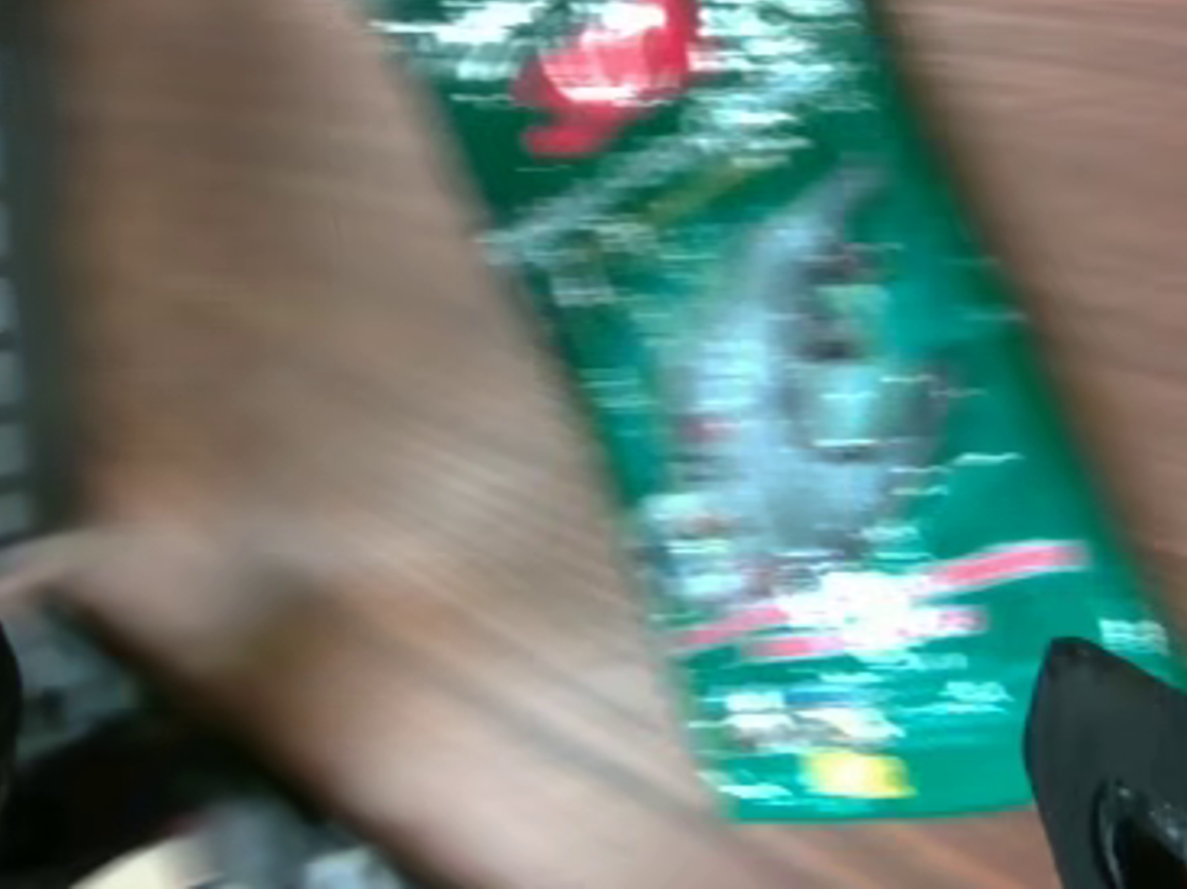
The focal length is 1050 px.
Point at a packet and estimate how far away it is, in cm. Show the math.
Pixel: (616, 4)
Edges: (573, 384), (958, 207)
Size in pixels = √((958 − 573)² + (384 − 207)²) = 424 px
Real size ≈ 11.6 cm
Depth = focal length × real size / size in pixels = 1050 × 11.6 / 424 = 28.7 cm
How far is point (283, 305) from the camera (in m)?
0.42
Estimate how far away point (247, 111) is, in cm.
41.8
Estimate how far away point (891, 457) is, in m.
0.26
